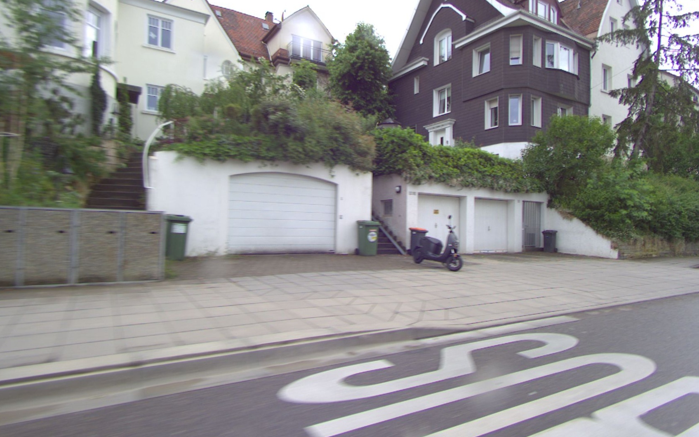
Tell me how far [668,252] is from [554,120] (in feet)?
23.4

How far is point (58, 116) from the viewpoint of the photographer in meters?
9.05

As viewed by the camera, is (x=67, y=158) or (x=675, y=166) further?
(x=675, y=166)

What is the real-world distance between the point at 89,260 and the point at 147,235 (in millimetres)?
960

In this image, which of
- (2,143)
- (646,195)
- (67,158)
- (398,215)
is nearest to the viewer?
(2,143)

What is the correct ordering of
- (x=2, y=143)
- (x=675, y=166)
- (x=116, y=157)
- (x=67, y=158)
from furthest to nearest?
(x=675, y=166) → (x=116, y=157) → (x=67, y=158) → (x=2, y=143)

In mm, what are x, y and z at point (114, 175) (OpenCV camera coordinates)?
(-6332, -1120, 10705)

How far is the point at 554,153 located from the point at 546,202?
2.22 meters

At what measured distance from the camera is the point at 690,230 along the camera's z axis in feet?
61.8

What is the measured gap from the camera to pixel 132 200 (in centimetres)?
991

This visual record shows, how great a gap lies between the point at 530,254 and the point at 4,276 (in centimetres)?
1501

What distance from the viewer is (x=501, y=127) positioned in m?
21.7

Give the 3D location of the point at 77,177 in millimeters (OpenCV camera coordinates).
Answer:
(-6147, -886, 8941)

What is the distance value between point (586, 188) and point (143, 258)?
53.7 ft

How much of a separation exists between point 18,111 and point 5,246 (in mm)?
3784

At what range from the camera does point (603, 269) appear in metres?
11.5

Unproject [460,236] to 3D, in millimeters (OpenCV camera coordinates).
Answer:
(4310, 662, 15944)

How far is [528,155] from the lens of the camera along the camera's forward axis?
1923 cm

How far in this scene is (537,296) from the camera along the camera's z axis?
7.43 m

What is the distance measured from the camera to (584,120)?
666 inches

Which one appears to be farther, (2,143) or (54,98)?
(54,98)

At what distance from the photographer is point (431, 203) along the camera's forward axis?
50.5 ft

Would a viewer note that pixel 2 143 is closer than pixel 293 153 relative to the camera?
Yes
